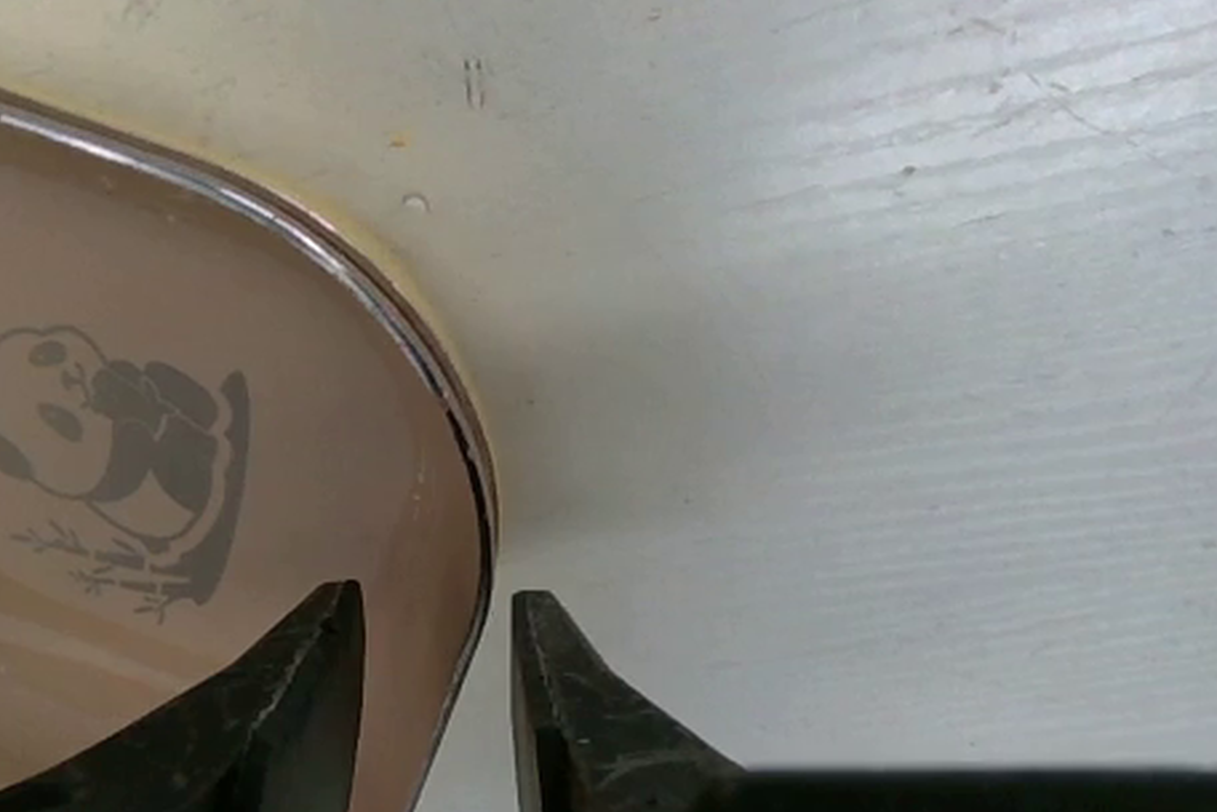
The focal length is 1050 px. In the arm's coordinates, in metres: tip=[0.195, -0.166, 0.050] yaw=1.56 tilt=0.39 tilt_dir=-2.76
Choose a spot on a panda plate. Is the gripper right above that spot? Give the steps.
Panda plate: pixel (36, 458)
Going straight down, the gripper lands at: (462, 523)
Offset right in the picture ≈ -0.077 m
Offset up in the picture ≈ 0.002 m
Picture right, in the arm's axes = (cos(yaw), sin(yaw)) = (cos(1.56), sin(1.56)) = (0.011, 1.000)
Picture up, in the arm's axes = (-sin(yaw), cos(yaw)) = (-1.000, 0.011)
Move = offset right * picture right + offset up * picture up = -0.077 * (0.011, 1.000) + 0.002 * (-1.000, 0.011) = (-0.003, -0.077) m
New position = tip + move = (0.195, -0.166) + (-0.003, -0.077) = (0.192, -0.243) m
Length of the move = sqrt((-0.003)^2 + (-0.077)^2) = 0.077 m
Lined up (within 0.02 m)? 0.077 >= 0.02, so no
